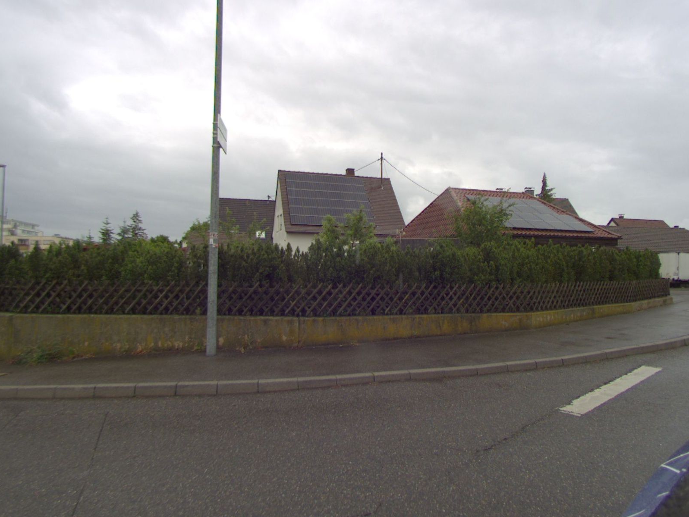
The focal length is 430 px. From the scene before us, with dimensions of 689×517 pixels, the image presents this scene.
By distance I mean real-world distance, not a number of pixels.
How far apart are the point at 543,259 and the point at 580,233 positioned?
10.5m

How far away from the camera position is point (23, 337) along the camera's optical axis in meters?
7.23

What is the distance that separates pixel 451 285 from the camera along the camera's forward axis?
335 inches

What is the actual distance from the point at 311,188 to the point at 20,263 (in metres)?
25.5

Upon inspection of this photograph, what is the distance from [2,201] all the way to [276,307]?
29.4 meters

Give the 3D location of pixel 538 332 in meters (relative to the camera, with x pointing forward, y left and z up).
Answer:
(8.64, -3.85, -1.41)

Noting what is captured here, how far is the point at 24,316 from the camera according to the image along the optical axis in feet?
23.8

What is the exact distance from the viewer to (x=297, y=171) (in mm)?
33546

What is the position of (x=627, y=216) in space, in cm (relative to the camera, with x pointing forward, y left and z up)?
(6545, -4237, 609)

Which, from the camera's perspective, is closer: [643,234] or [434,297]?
[434,297]

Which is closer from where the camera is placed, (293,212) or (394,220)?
(293,212)

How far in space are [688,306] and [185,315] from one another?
48.4 ft

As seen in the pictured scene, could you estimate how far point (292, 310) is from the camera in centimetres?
792

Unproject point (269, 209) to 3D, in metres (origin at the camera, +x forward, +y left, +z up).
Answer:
(52.67, 9.24, 5.85)

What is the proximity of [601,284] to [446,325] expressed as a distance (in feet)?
19.2

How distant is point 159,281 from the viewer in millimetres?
7509

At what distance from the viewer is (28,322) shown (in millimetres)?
7233

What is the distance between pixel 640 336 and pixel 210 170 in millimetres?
8252

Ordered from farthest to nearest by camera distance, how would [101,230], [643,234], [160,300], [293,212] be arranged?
[101,230] > [643,234] > [293,212] > [160,300]

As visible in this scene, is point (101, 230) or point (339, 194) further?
point (101, 230)

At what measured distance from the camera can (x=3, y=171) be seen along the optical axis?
27.3 metres

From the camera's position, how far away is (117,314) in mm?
7299

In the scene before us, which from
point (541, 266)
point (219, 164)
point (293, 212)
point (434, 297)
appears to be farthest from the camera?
point (293, 212)
